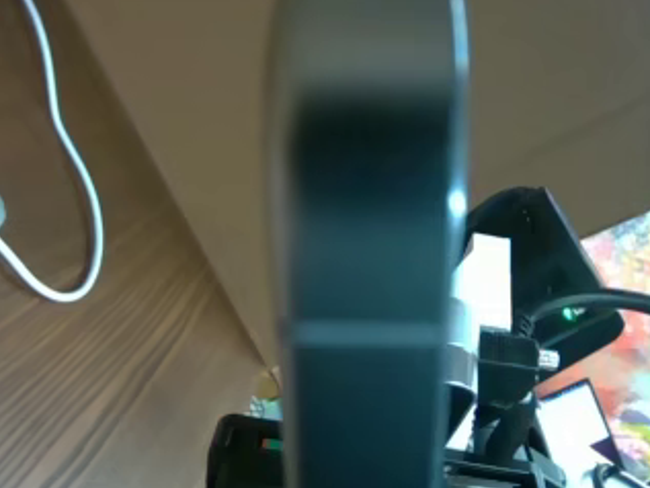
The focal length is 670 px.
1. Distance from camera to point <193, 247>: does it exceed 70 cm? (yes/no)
Yes.
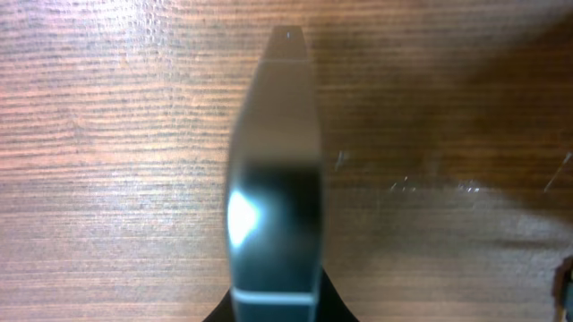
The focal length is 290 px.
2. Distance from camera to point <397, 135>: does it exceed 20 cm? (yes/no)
No.
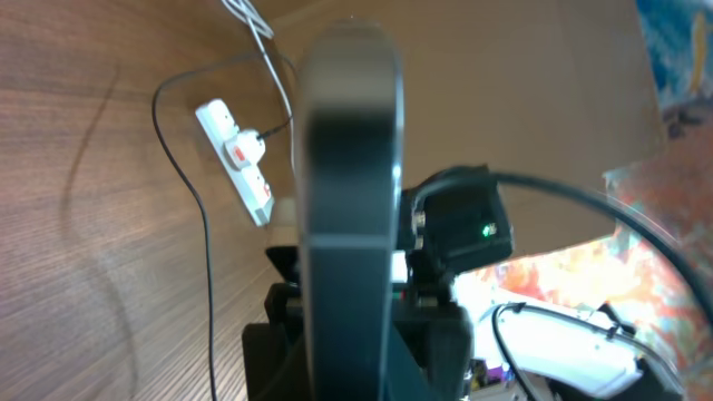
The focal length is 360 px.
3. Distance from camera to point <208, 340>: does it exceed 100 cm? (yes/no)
No.
